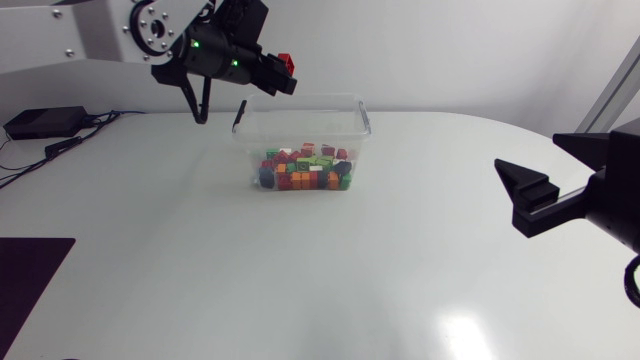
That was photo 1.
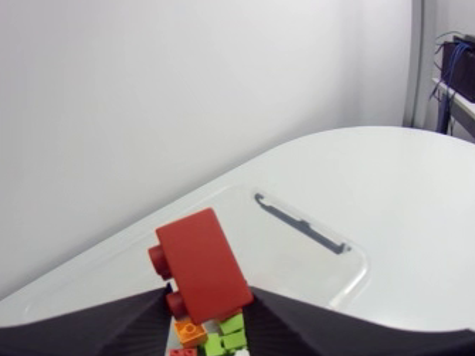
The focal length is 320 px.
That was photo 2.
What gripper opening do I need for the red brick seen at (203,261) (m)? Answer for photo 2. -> 0.019 m
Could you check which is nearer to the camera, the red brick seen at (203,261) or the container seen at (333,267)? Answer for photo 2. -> the red brick
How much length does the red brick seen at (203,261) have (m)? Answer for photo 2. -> 0.032 m
